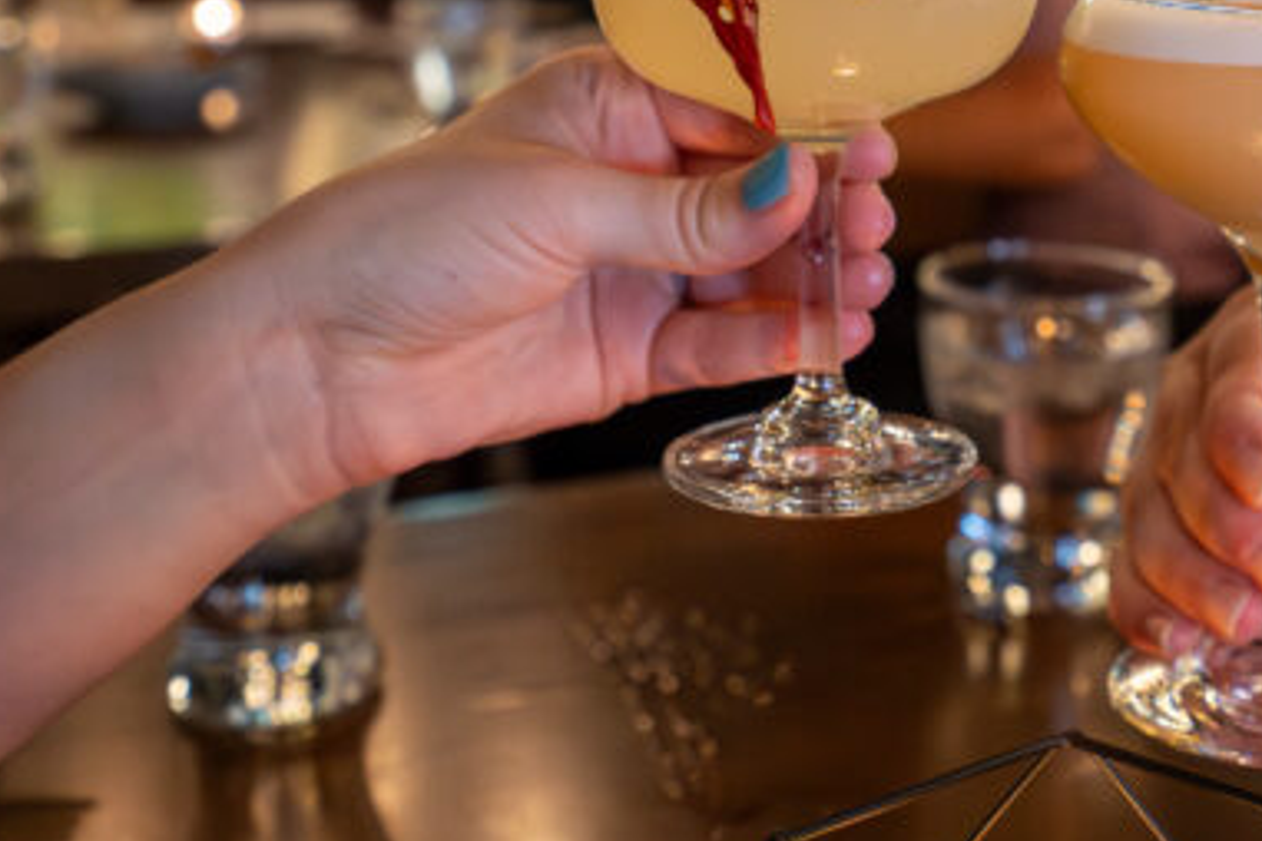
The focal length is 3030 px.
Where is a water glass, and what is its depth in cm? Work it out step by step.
Position in the image: (1041, 408)
Edges: (1035, 610), (1048, 243)
Span in pixels = sqrt((1048 - 1035)^2 + (610 - 243)^2) = 367 px
True span ≈ 9.3 cm
Distance from the camera = focal length * true span / span in pixels = 3030 * 9.3 / 367 = 76.8 cm
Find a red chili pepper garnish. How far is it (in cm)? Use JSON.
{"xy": [727, 4], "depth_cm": 58.8}
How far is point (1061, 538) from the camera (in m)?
0.76
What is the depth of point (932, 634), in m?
0.72
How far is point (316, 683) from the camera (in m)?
0.67
